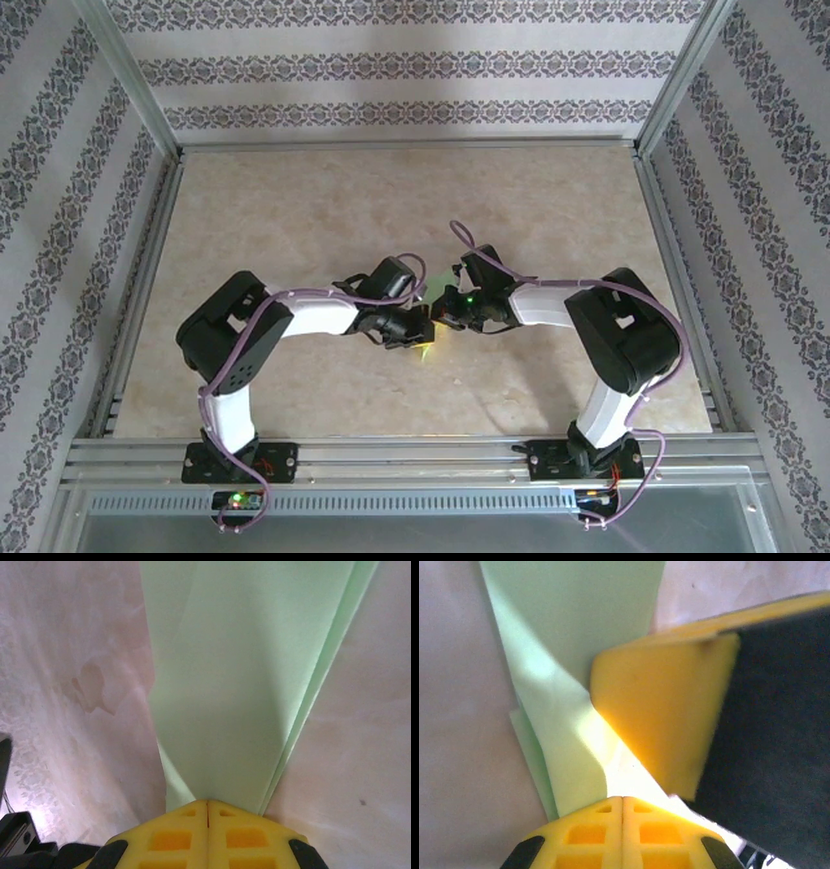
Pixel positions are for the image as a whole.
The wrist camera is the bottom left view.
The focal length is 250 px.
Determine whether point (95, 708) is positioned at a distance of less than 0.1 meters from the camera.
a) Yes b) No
b
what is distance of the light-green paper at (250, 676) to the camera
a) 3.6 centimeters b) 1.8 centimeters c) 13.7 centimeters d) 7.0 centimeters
d
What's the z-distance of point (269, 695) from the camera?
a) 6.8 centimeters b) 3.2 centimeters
a
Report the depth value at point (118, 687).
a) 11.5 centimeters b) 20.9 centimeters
a
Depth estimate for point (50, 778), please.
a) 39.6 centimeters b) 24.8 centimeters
b
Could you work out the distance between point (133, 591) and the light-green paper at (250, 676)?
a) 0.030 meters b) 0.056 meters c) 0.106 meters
b
